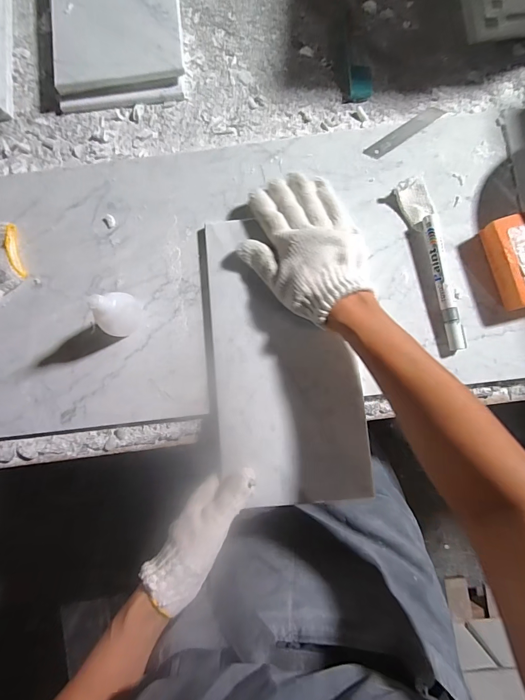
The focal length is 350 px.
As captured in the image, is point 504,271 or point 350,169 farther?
point 350,169

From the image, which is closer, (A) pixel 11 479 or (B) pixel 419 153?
(B) pixel 419 153

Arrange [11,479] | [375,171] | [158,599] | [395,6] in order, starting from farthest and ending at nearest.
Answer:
[11,479] > [395,6] > [375,171] > [158,599]

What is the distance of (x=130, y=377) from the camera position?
1.253 ft

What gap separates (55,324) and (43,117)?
267mm

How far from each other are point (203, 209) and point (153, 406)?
229 mm

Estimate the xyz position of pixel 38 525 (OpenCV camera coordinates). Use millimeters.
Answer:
(-778, 609, 1218)

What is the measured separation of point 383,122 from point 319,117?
3.01 inches

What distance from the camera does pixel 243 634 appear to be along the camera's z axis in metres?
0.280

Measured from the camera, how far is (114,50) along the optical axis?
1.369 ft

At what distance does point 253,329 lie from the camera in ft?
1.206

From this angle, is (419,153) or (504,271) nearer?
(504,271)

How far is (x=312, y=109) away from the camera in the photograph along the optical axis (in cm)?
42.3

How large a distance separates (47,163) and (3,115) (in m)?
0.079

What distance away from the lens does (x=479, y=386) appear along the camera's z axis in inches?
14.84

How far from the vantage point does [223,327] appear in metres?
0.372

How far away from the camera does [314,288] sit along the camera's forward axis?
326 millimetres

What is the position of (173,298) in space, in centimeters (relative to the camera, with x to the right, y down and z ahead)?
(-10.0, -5.7, 39.0)

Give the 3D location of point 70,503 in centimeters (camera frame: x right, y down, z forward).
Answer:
(-68.9, 54.8, 125.4)

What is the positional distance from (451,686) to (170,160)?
0.576 metres

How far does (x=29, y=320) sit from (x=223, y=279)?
0.747ft

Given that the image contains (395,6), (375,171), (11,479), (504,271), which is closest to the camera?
(504,271)

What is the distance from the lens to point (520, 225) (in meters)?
0.354
